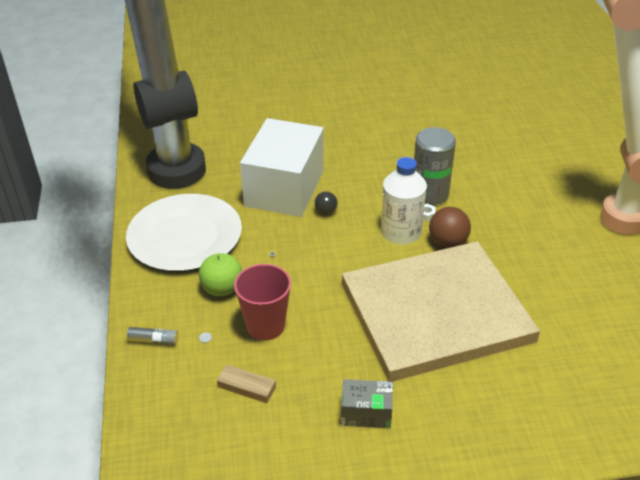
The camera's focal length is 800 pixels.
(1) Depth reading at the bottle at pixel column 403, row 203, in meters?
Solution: 1.25m
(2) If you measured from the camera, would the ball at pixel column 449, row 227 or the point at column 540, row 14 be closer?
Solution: the ball at pixel column 449, row 227
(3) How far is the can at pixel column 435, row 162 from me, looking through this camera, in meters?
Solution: 1.31m
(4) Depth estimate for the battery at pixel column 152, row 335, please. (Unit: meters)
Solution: 1.14m
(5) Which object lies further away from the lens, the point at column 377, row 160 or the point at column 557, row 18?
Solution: the point at column 557, row 18
